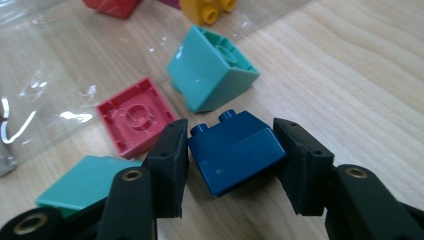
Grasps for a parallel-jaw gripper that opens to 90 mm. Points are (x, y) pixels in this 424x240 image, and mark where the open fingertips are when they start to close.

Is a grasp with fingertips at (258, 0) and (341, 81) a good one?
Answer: No

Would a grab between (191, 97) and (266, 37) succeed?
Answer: No

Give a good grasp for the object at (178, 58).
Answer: [[157, 69], [273, 82]]

